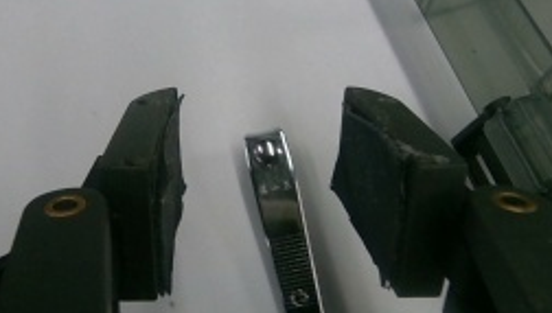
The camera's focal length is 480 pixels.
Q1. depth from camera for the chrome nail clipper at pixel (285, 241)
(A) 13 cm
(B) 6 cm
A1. (A) 13 cm

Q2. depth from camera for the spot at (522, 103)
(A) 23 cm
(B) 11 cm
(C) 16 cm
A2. (B) 11 cm

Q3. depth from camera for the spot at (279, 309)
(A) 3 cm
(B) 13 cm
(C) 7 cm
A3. (B) 13 cm

